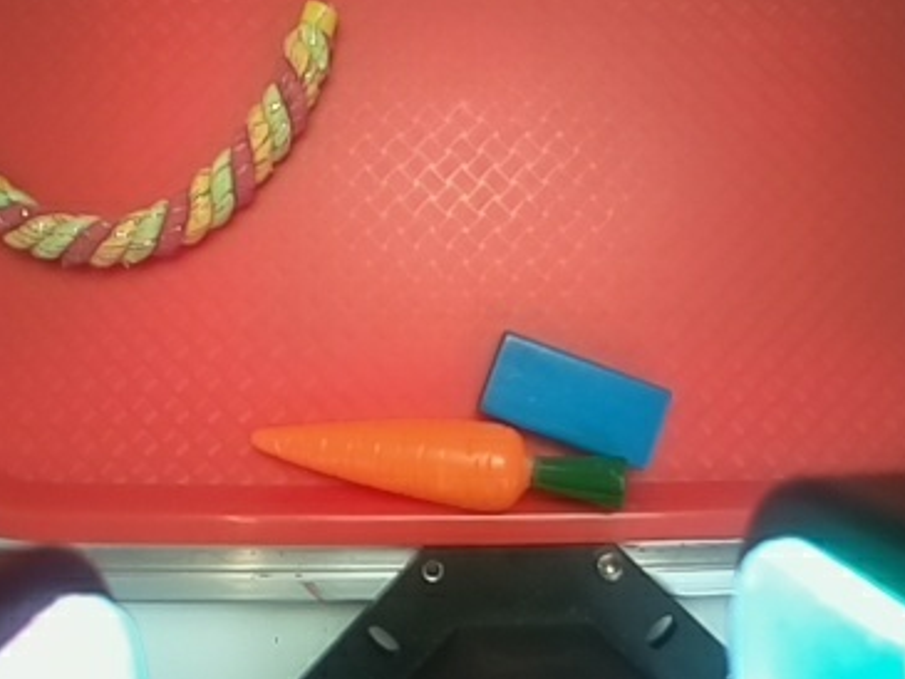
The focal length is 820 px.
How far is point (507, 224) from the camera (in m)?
0.297
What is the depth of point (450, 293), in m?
0.294
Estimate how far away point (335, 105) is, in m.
0.299
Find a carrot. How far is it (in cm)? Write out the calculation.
Location: (412, 462)
Edges: (296, 465), (621, 465)
Span in the image = 621 - 296 = 325 px
Physical span ≈ 11.0 cm
Distance = focal length × physical span / span in the image = 820 × 11.0 / 325 = 27.8 cm
